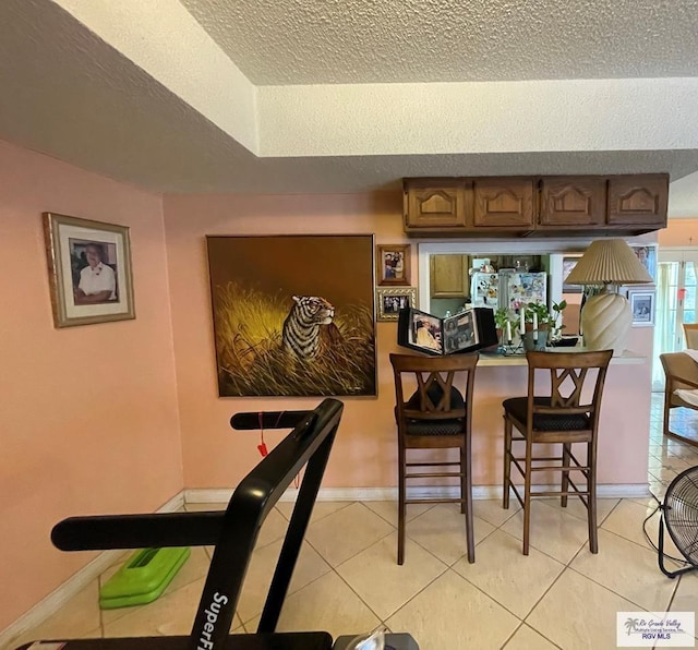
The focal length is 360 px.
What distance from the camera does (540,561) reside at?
192 cm

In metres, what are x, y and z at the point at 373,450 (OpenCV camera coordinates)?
(0.17, 0.88, 2.50)

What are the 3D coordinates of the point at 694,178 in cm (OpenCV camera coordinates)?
(231, -98, 239)

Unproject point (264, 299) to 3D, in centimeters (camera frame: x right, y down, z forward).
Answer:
(-56, -17, 237)

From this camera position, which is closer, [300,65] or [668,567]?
[300,65]

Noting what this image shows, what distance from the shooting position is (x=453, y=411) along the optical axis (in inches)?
74.2

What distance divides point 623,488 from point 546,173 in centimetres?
217

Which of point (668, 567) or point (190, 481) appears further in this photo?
point (190, 481)

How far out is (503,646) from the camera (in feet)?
4.85

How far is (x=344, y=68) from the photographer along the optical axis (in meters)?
1.50

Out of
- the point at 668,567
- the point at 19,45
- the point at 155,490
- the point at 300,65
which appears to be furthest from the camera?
the point at 155,490

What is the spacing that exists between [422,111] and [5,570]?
8.85 ft

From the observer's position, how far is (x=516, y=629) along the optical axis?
1546mm

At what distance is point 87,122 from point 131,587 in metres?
2.06

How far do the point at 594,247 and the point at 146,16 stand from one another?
7.61ft

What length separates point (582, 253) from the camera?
2.30 meters

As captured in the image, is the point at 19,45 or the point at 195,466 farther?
the point at 195,466

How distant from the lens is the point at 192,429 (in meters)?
2.53

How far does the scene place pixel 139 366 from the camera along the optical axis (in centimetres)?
220

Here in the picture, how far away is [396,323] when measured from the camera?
2371mm

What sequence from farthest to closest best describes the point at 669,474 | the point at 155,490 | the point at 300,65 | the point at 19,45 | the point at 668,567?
the point at 669,474
the point at 155,490
the point at 668,567
the point at 300,65
the point at 19,45

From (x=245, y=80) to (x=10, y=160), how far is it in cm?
105

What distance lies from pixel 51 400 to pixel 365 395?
1.69 metres
